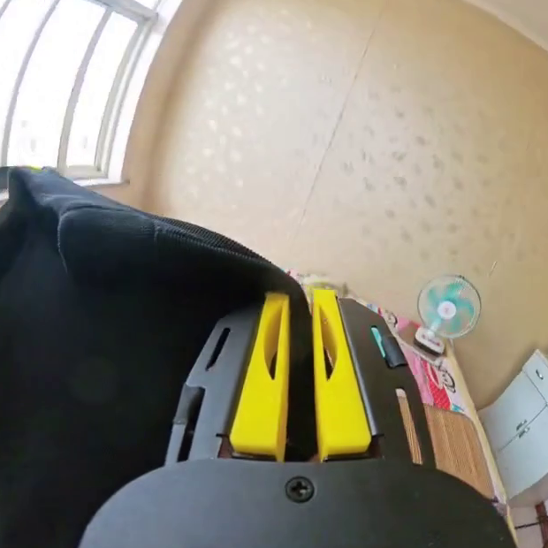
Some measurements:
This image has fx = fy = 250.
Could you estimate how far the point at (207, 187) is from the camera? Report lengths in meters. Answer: It's about 2.026 m away.
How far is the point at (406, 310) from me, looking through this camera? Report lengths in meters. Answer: 1.777 m from the camera.
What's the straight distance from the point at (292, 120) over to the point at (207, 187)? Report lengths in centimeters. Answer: About 87.3 cm apart.
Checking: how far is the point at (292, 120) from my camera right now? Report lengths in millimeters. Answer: Roughly 1689 mm from the viewpoint.
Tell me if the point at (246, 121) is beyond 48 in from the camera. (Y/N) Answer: Y
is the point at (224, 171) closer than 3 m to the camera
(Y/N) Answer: Y
